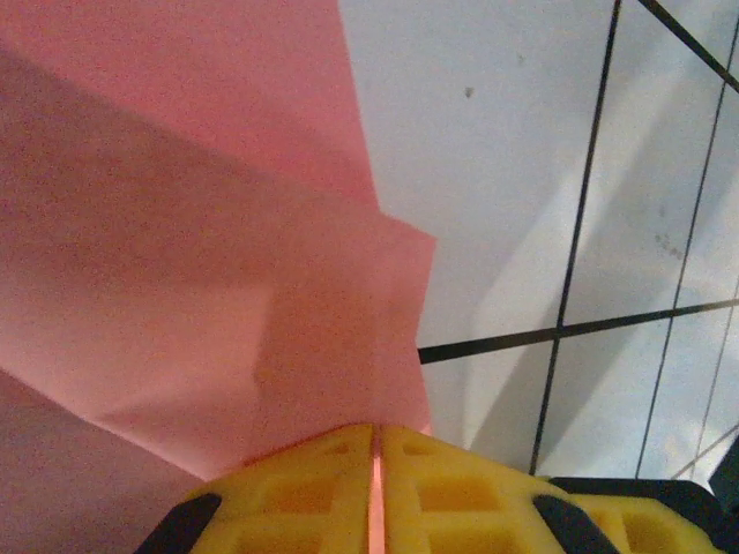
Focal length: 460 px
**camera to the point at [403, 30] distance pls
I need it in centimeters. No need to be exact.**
8 cm

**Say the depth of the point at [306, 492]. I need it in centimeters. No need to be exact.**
7 cm

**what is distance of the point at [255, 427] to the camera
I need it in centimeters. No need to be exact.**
7 cm

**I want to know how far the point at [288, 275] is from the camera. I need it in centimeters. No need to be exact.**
7 cm

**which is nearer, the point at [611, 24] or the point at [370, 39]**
The point at [370, 39]

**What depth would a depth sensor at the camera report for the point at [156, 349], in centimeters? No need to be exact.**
6 cm

